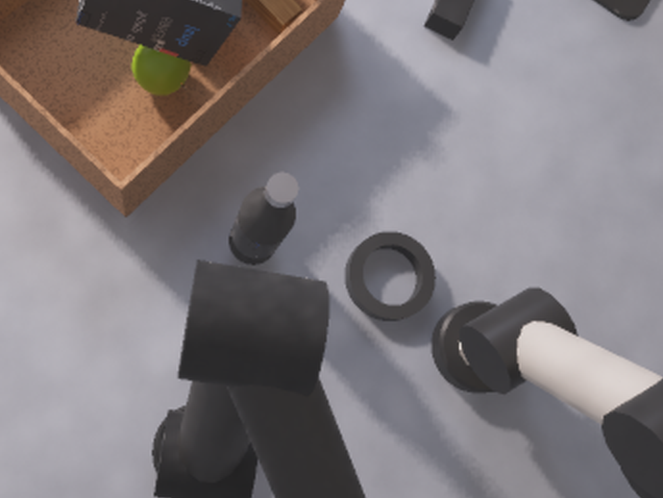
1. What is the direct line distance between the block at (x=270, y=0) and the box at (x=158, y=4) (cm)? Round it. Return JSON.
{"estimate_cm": 21}
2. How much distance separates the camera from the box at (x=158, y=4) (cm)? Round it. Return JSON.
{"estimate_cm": 77}
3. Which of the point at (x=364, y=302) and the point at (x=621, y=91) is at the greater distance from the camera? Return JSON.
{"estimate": "point at (x=621, y=91)"}
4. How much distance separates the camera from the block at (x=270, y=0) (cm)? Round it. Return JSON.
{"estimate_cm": 94}
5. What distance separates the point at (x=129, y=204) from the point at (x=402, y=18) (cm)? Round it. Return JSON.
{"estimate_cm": 46}
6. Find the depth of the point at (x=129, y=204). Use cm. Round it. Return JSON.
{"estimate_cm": 84}
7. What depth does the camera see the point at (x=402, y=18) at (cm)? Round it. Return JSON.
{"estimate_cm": 102}
